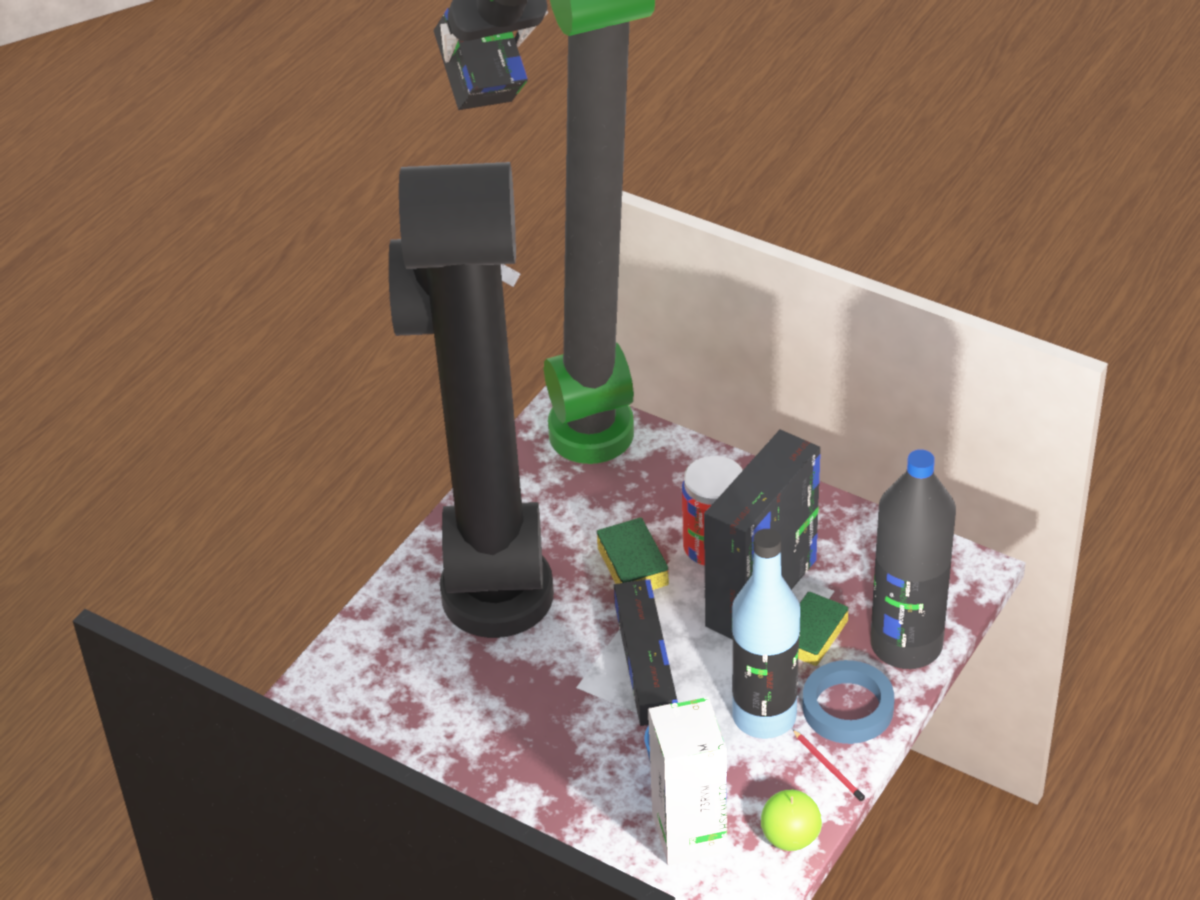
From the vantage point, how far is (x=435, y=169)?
8.222 ft

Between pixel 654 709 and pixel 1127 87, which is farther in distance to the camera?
pixel 1127 87

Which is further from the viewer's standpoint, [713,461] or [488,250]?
[713,461]

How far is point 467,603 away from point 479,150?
6.445ft

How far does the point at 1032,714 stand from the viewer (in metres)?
3.417

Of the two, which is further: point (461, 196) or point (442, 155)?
point (442, 155)

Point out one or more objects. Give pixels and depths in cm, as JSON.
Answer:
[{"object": "bottle", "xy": [765, 646], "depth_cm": 268.6}, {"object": "box", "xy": [644, 647], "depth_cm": 285.8}]

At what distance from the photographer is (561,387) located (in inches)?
120.32

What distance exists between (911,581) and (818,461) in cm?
20.2

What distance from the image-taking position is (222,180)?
468.9 centimetres

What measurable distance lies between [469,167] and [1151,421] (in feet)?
6.396

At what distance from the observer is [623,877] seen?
7.343 feet

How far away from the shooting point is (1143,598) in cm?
382.3

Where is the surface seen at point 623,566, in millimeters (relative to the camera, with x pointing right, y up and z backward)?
(29, -144, -2960)

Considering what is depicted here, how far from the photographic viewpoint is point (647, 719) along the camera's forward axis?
281.4 cm

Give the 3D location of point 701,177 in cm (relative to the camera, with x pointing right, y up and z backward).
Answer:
(19.6, 52.7, -463.9)

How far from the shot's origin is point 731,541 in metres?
2.791

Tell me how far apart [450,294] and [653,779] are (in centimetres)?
58.5
